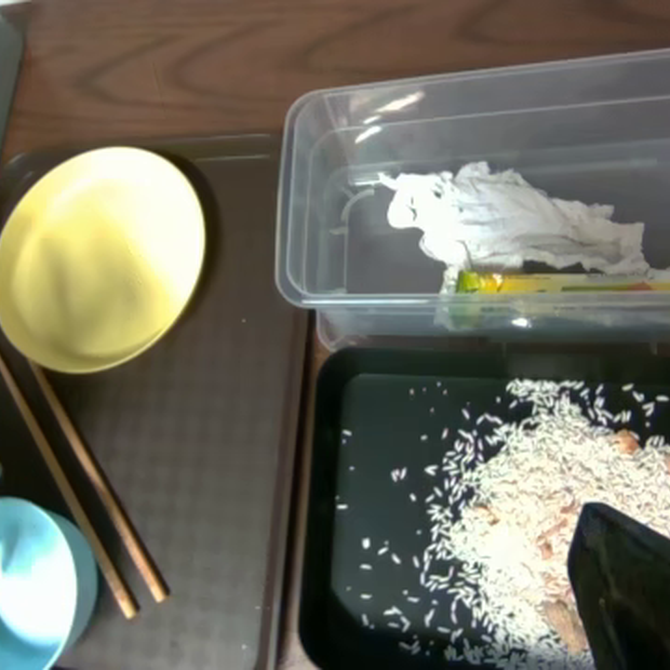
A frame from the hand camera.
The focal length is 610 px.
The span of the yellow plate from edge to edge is 187 millimeters.
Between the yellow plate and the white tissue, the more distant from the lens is the yellow plate.
